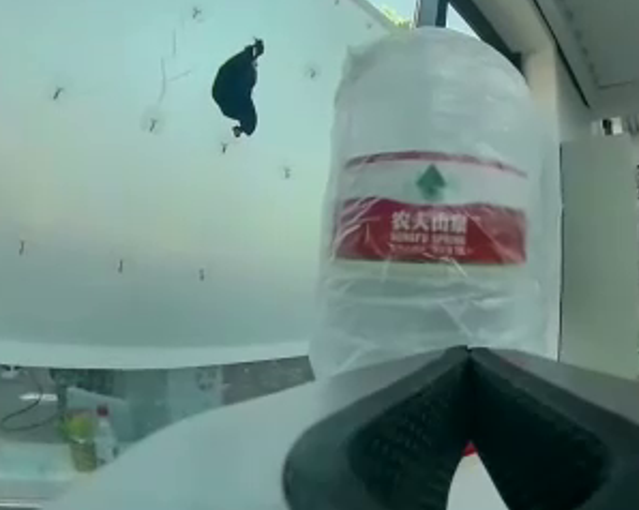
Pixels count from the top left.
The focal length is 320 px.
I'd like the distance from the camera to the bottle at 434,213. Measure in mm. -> 262
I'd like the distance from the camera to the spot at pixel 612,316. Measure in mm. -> 1181
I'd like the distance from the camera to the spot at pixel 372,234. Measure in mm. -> 288
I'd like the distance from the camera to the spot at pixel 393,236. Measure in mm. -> 275
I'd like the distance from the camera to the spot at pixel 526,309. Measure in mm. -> 263
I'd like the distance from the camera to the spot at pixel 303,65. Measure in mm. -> 934
